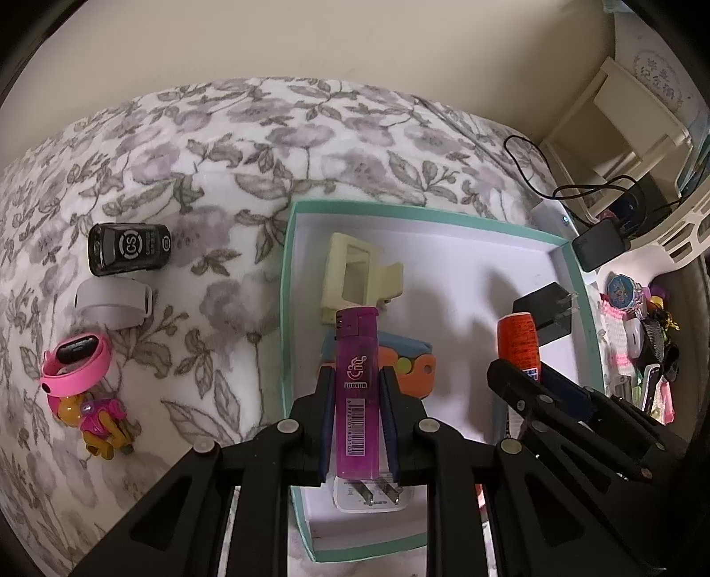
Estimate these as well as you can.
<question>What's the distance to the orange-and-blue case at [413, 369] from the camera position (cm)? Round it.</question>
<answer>16 centimetres</answer>
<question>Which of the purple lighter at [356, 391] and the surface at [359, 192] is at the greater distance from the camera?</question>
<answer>the surface at [359, 192]</answer>
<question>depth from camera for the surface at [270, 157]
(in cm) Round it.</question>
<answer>22 centimetres</answer>
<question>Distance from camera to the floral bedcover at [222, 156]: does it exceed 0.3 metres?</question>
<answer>nope</answer>
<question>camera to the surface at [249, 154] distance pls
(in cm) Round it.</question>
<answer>22 centimetres</answer>
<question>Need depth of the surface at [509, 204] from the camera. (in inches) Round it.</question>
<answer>11 inches</answer>
